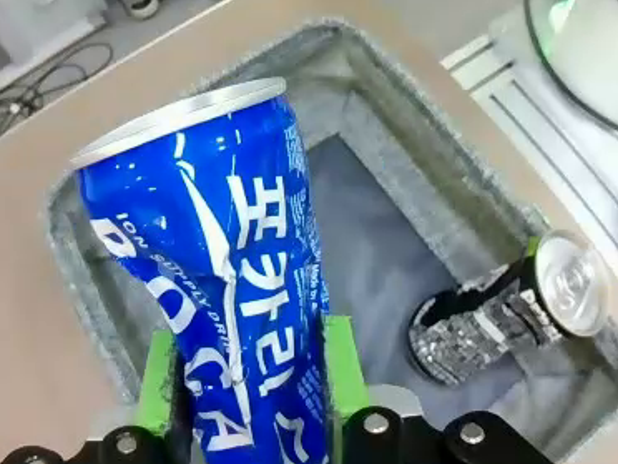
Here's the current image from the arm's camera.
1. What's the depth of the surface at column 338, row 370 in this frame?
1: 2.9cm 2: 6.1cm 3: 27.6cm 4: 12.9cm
4: 12.9cm
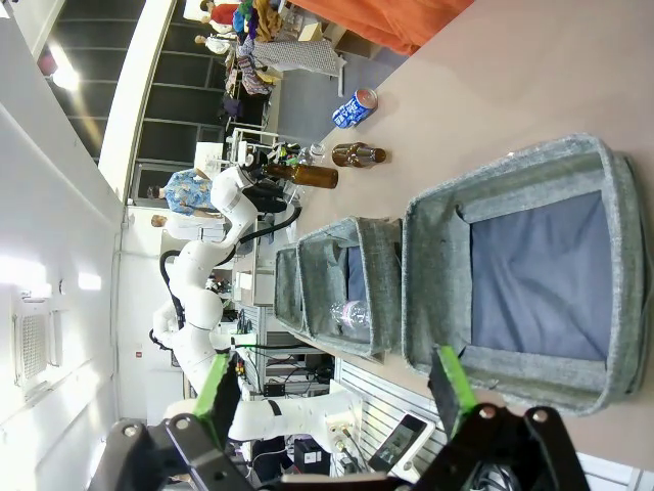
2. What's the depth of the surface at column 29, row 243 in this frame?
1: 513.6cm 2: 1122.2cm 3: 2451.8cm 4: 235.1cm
4: 235.1cm
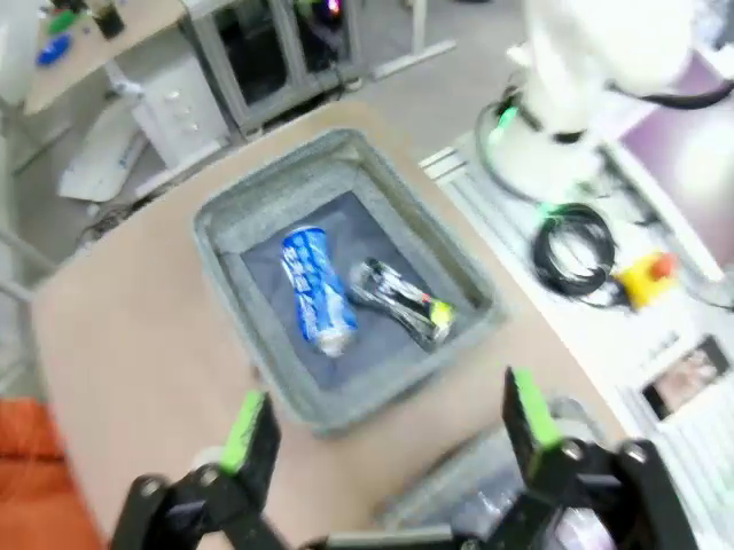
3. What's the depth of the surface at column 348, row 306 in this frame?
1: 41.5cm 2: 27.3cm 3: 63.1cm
1: 41.5cm
